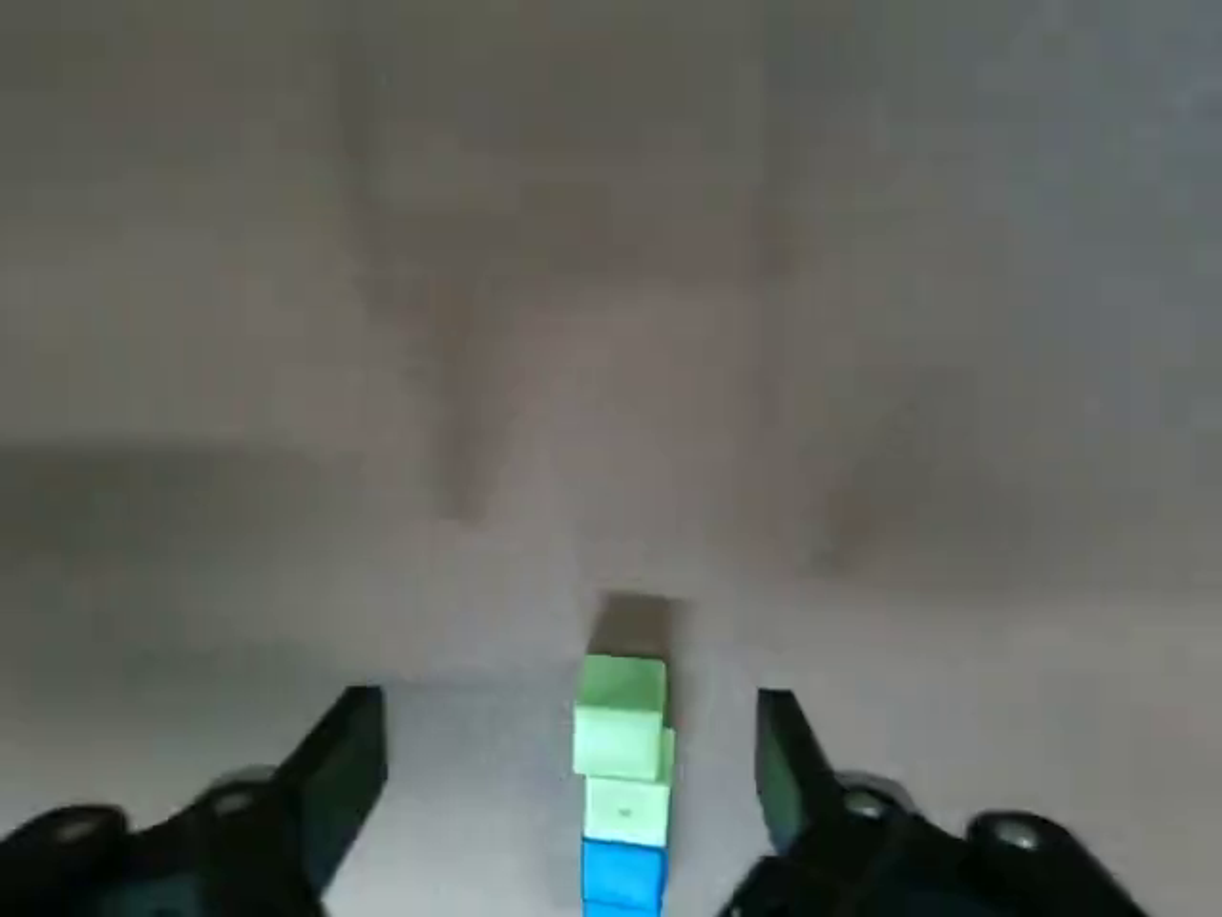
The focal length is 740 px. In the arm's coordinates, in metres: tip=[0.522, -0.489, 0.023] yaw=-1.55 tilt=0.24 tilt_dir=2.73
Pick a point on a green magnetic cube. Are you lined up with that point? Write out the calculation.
Green magnetic cube: at (621, 692)
Where the gripper would land: (585, 670)
Error right in the picture: about 0.009 m
Error up in the picture: about -0.003 m
Picture right, in the arm's axes = (cos(yaw), sin(yaw)) = (cos(-1.55), sin(-1.55)) = (0.021, -1.000)
Picture up, in the arm's axes = (-sin(yaw), cos(yaw)) = (1.000, 0.021)
Move = error right * picture right + error up * picture up = 0.009 * (0.021, -1.000) + (-0.003) * (1.000, 0.021) = (-0.003, -0.009) m
New position = tip + move = (0.522, -0.489) + (-0.003, -0.009) = (0.519, -0.498) m
Distance to move = sqrt((-0.003)^2 + (-0.009)^2) = 0.009 m
Lined up (within 0.02 m)? 0.009 < 0.02, so yes
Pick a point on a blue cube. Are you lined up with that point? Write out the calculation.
Blue cube: at (621, 874)
Where the gripper would land: (585, 670)
Error right in the picture: about 0.009 m
Error up in the picture: about -0.054 m
Picture right, in the arm's axes = (cos(yaw), sin(yaw)) = (cos(-1.55), sin(-1.55)) = (0.021, -1.000)
Picture up, in the arm's axes = (-sin(yaw), cos(yaw)) = (1.000, 0.021)
Move = error right * picture right + error up * picture up = 0.009 * (0.021, -1.000) + (-0.054) * (1.000, 0.021) = (-0.054, -0.010) m
New position = tip + move = (0.522, -0.489) + (-0.054, -0.010) = (0.468, -0.499) m
Distance to move = sqrt((-0.054)^2 + (-0.010)^2) = 0.055 m
Lined up (within 0.02 m)? 0.055 >= 0.02, so no
